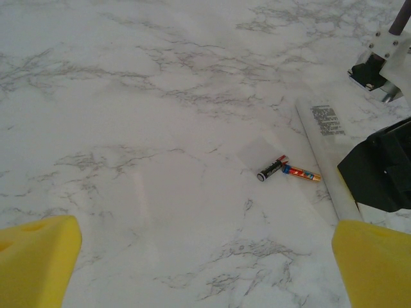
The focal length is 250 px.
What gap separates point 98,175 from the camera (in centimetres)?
25.6

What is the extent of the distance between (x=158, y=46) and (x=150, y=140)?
0.146 meters

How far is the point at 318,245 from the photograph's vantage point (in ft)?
0.846

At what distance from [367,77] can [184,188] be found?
19.5cm

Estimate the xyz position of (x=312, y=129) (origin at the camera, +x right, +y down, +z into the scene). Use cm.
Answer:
(12.8, -2.8, 29.9)

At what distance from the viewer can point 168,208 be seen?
0.252m

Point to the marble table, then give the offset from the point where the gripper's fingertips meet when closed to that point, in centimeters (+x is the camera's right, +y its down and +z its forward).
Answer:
(128, 96), offset (-9.3, -9.7, 20.6)

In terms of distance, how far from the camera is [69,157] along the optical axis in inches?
10.23

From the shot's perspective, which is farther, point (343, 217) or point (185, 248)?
point (343, 217)

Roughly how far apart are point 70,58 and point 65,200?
18.3 centimetres

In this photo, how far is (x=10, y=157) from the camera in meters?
0.251

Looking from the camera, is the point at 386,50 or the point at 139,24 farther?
the point at 139,24

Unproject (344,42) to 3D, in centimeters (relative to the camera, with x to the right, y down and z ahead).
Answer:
(22.8, -18.0, 40.5)

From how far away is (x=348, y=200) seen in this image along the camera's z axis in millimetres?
266

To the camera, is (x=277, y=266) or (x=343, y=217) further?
(x=343, y=217)

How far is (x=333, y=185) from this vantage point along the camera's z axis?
0.274 m

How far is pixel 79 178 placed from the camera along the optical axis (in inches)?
9.93

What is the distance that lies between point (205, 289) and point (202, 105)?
0.201 m
